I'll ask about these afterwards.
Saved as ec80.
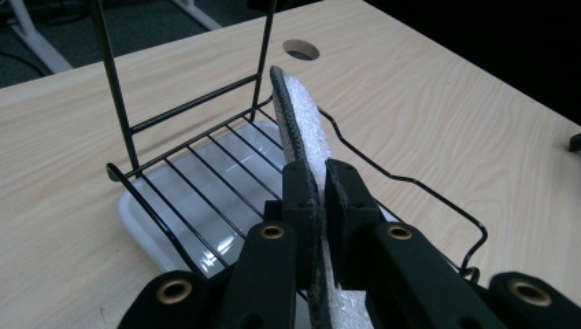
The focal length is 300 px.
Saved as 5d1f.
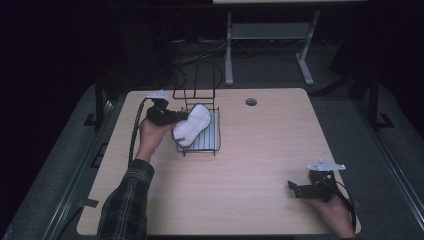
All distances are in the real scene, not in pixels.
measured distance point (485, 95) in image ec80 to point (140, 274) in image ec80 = 490 millimeters
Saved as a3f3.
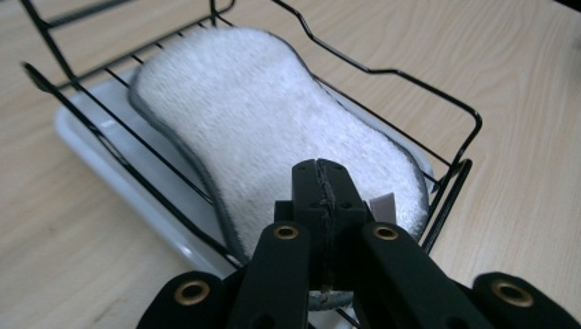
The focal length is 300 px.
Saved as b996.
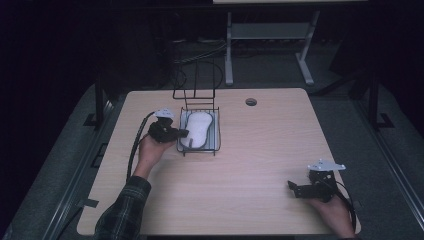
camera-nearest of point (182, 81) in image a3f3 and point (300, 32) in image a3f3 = point (182, 81) in image a3f3
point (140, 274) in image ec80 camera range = 177 millimeters
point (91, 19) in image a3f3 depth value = 241 millimeters
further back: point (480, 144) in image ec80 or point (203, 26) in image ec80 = point (203, 26) in image ec80
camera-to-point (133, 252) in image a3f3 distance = 150 millimeters
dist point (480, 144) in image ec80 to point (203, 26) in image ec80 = 1807 millimeters
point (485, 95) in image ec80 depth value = 436 millimeters
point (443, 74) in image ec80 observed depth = 442 millimeters
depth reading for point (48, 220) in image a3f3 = 153 millimeters
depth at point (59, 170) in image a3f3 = 168 millimeters
